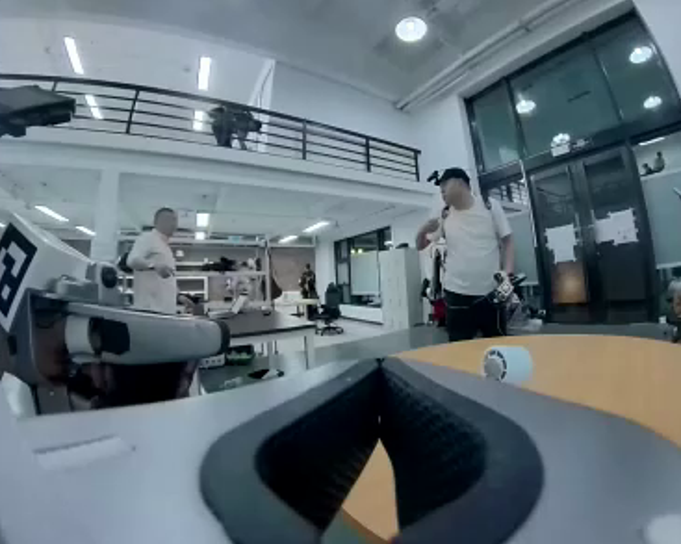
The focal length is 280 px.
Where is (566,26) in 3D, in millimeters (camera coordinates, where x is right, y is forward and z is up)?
(2667, 1897, 2919)

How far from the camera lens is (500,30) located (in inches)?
98.06

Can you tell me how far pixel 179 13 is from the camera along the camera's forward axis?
101.26 inches

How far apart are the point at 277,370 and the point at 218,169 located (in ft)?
7.522

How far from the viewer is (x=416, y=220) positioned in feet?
14.882

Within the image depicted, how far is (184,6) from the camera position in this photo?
8.197ft

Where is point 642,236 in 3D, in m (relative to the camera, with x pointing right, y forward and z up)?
(3.144, 1.916, 0.248)

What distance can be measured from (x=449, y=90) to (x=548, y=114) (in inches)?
64.46

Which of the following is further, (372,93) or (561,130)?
(372,93)

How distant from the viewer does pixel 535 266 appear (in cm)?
317.4

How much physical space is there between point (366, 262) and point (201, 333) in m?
5.660

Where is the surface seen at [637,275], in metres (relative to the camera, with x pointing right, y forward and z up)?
(3.116, 2.013, -0.171)

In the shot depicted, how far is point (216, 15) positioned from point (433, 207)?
4.316m

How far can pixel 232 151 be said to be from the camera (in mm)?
2983

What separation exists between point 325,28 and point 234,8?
1.356 metres

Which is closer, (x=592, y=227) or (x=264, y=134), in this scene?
(x=592, y=227)

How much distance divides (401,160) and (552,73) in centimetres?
263.2

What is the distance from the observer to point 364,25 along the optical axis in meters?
3.185

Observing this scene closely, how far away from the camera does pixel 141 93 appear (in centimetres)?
277.6

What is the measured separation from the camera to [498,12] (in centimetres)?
241.6

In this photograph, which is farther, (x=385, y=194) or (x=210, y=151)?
(x=385, y=194)
